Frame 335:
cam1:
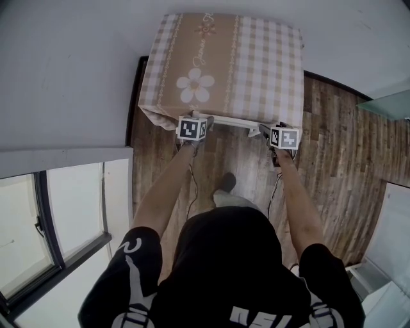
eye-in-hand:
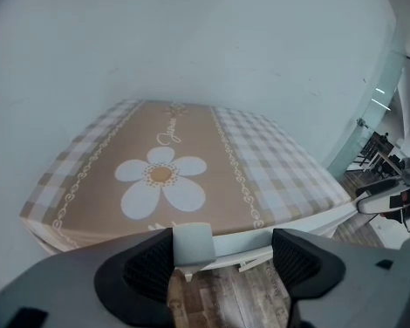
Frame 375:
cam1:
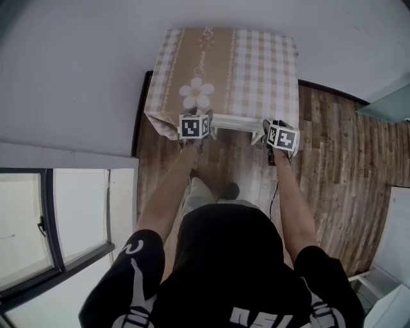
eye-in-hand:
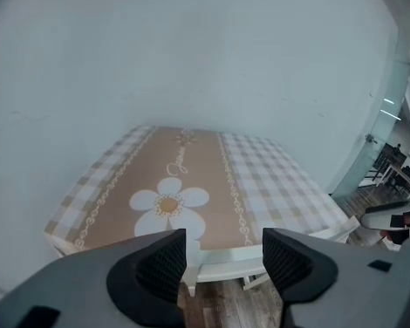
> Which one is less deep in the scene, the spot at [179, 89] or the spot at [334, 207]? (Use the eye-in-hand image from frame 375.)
The spot at [334, 207] is in front.
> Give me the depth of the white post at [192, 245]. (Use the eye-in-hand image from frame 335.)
78 millimetres from the camera.
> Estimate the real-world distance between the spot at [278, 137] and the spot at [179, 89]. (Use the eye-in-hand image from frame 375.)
Looks like 673 millimetres.
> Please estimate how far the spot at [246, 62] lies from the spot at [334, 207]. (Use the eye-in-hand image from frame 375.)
It comes to 751 millimetres.
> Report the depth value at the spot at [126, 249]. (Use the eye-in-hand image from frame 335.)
55 millimetres.
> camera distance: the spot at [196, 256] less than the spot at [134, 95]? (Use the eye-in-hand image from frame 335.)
Yes
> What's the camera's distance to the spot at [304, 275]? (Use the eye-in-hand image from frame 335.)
Roughly 43 millimetres from the viewpoint.
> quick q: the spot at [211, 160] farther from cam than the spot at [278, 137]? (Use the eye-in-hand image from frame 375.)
No
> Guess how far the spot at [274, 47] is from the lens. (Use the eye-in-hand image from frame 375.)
That's 501 millimetres.
